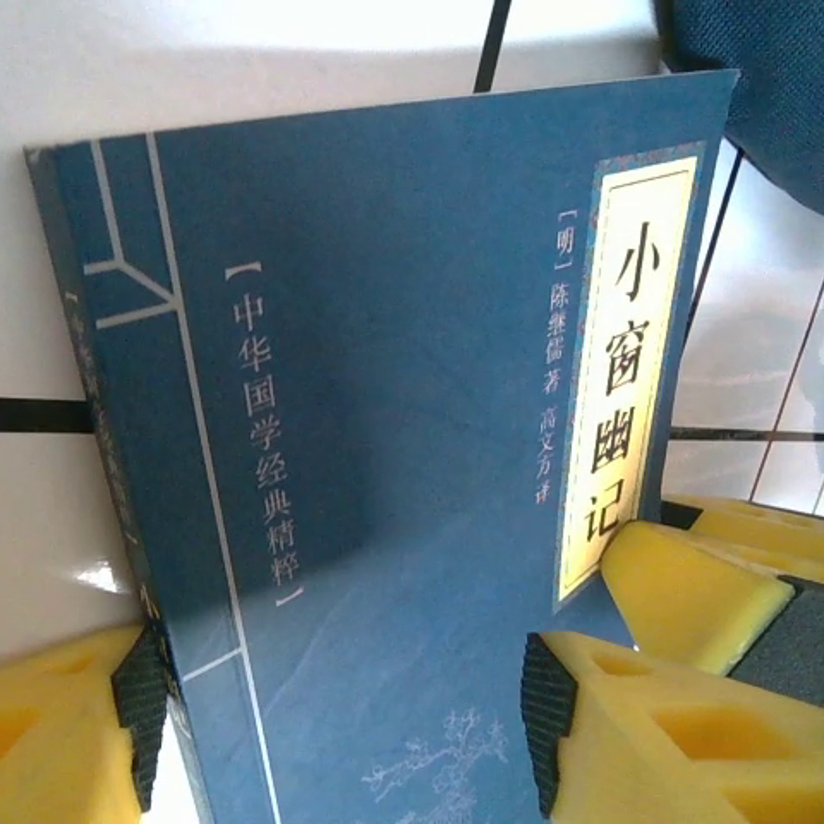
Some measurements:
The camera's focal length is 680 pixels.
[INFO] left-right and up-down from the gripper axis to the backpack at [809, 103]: right by 9.1 cm; up by 6.9 cm
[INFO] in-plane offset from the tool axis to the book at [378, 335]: right by 0.4 cm; up by 4.2 cm
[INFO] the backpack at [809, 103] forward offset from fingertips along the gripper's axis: 7.7 cm
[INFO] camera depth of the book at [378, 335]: 9.0 cm
